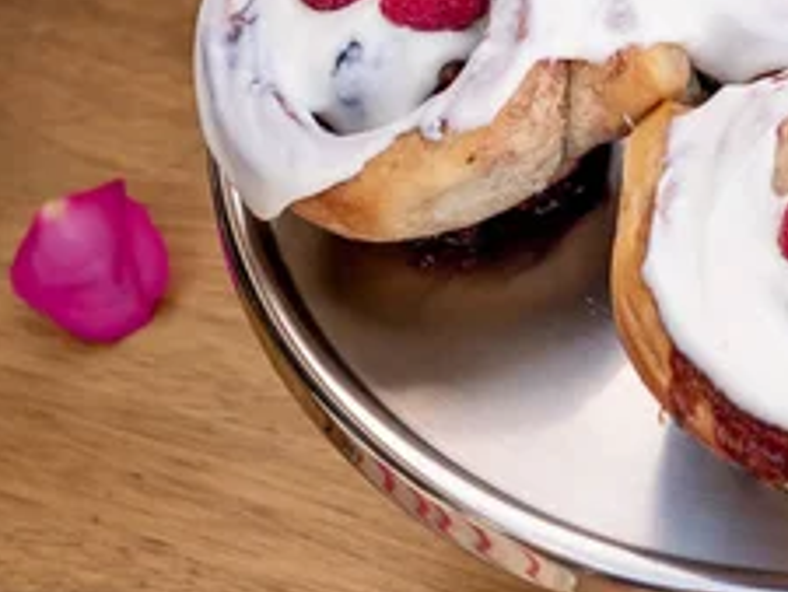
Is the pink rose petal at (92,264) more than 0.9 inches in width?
yes
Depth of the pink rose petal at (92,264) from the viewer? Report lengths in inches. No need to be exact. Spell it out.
forty-four inches
